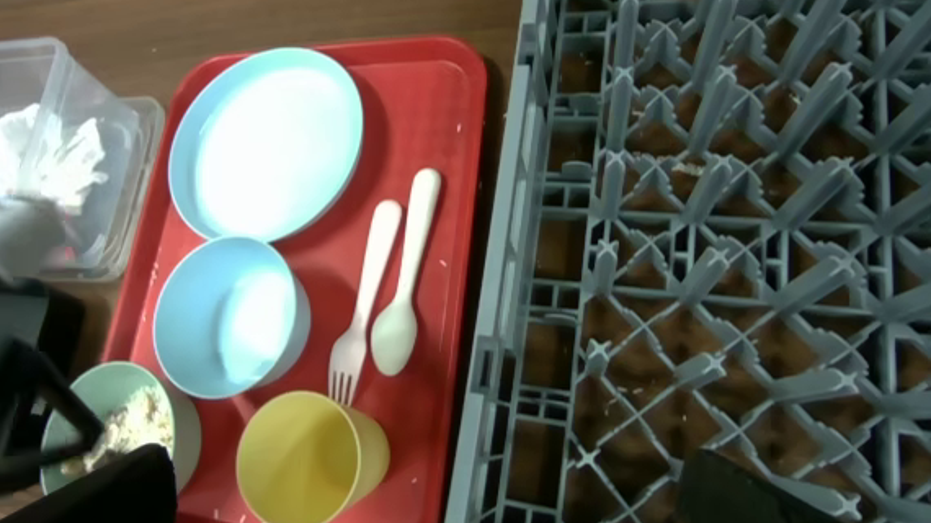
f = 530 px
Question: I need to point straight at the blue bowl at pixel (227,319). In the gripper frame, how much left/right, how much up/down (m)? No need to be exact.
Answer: left by 0.16 metres and down by 0.13 metres

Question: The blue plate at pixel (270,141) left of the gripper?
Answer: yep

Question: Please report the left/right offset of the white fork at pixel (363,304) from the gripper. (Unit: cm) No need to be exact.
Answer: left by 5 centimetres

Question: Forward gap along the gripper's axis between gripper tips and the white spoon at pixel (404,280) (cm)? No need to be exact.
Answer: approximately 28 centimetres

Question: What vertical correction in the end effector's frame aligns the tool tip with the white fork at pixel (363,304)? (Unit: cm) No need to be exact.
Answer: down by 11 centimetres

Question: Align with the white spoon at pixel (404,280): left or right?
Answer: left

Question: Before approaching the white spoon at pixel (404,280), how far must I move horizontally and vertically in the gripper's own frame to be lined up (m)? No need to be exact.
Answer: left by 0.02 metres and down by 0.09 metres

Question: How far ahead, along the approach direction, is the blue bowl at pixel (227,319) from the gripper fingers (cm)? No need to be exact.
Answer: approximately 30 centimetres

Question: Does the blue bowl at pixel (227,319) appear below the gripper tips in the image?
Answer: nope

